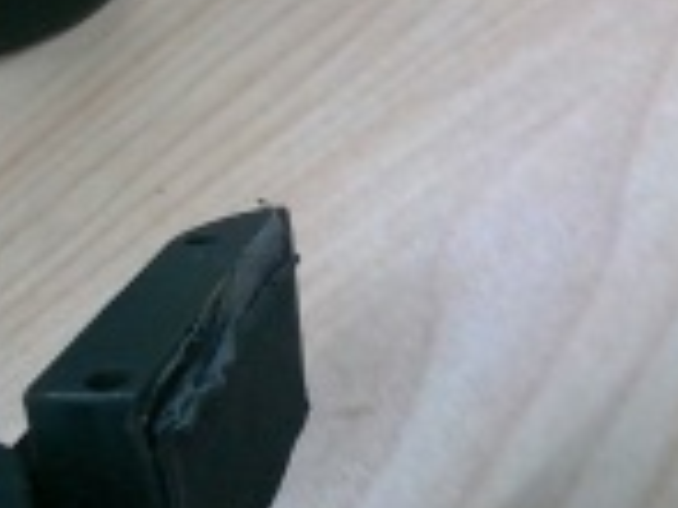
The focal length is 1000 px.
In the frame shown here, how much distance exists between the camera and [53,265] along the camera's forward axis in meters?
0.165

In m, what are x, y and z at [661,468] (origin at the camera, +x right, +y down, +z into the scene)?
(0.041, 0.028, 0.123)

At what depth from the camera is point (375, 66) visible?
16.8 centimetres

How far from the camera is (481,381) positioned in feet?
0.446

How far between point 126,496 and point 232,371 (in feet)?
0.047

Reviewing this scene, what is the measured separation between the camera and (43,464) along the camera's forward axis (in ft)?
0.241

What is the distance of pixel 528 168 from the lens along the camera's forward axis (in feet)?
0.495

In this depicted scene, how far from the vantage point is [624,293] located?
0.136 m

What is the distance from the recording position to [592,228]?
143mm

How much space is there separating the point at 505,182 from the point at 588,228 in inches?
0.60

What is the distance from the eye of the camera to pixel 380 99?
0.541 ft

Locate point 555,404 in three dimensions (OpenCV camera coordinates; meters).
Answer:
(0.029, 0.020, 0.131)

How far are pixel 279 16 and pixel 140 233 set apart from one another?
0.150 ft

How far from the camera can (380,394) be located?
0.139m

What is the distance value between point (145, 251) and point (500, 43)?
65 mm

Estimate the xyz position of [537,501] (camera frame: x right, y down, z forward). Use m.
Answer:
(0.026, 0.032, 0.126)
